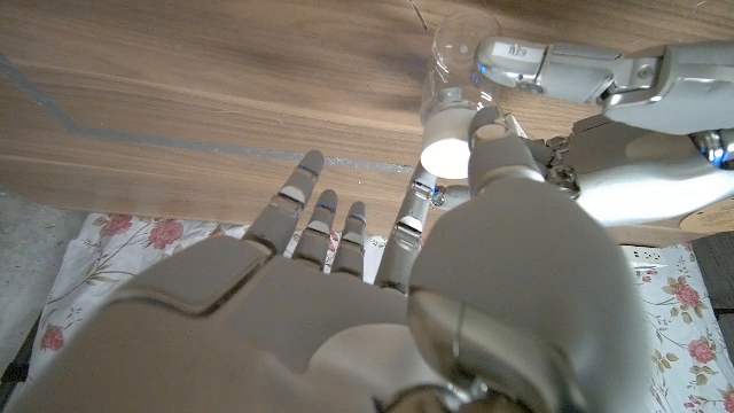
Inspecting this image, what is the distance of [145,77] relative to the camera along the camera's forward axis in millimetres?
253

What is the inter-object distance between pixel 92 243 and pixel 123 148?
0.281m

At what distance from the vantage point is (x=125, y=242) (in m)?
0.503

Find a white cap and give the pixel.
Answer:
[451,140]

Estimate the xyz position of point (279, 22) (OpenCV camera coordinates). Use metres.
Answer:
(-0.076, -0.148, 0.211)

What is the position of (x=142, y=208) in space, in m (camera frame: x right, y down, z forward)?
(-0.442, -0.013, 0.492)

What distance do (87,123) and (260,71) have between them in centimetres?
24.0

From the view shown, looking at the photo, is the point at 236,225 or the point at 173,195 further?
the point at 236,225

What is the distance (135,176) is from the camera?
0.399 m

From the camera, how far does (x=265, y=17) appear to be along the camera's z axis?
8.18 inches

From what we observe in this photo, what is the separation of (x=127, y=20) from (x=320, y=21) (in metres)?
0.157

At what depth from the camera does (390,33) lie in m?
0.219

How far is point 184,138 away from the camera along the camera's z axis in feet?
1.076

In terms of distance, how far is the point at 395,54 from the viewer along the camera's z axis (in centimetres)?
23.4

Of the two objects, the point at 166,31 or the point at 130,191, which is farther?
the point at 130,191

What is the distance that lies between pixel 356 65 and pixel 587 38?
0.674ft

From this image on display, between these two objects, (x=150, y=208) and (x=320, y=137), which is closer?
(x=320, y=137)

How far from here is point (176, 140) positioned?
1.088 ft
